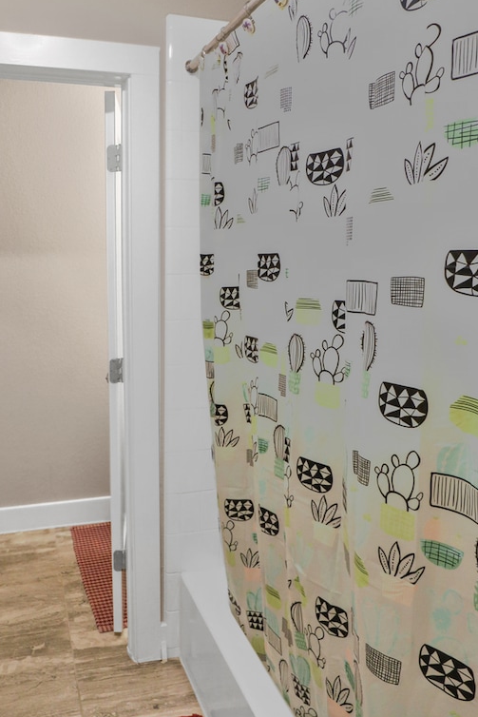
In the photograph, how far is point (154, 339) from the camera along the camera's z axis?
90.3 inches

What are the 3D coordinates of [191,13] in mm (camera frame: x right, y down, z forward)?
(-160, -1158, 2274)

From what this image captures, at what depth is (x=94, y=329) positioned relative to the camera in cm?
357

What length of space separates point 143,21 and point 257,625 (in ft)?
6.21

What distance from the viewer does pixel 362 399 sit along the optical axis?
1063 millimetres

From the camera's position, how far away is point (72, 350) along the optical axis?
3.53m

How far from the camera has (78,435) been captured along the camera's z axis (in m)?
3.59

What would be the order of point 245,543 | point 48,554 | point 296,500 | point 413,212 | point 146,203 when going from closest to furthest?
point 413,212
point 296,500
point 245,543
point 146,203
point 48,554

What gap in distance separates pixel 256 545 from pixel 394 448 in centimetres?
84

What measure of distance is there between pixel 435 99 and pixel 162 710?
2001mm

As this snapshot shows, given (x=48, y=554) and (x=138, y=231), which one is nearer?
(x=138, y=231)

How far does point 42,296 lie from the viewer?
345 centimetres

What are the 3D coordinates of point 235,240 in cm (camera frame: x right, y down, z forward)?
(-1, -30, 170)

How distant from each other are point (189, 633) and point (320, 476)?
1233mm

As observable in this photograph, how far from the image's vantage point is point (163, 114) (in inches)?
87.4

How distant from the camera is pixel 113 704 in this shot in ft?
7.08

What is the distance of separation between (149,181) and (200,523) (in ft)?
3.93

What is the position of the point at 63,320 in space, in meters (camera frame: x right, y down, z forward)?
(-0.92, -0.20, 3.50)

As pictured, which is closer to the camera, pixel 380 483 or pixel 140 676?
pixel 380 483

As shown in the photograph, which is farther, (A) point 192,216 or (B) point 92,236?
(B) point 92,236

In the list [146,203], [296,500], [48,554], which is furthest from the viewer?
[48,554]

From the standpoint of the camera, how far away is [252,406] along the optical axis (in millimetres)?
1644

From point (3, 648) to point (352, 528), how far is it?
6.18 ft
